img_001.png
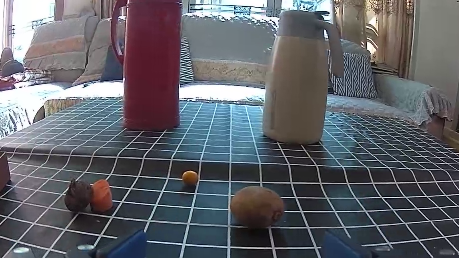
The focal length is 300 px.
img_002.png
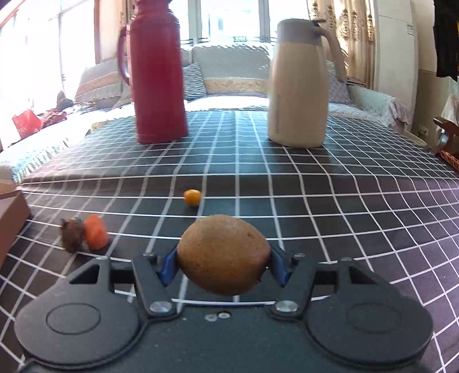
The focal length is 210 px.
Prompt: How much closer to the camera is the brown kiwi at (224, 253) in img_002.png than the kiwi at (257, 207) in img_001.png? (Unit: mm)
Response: 209 mm

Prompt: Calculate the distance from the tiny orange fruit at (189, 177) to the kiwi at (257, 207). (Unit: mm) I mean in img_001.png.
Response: about 136 mm

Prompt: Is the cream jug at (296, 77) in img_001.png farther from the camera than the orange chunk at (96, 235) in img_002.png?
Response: yes

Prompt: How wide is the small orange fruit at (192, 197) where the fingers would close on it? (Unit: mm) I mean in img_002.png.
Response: about 24 mm

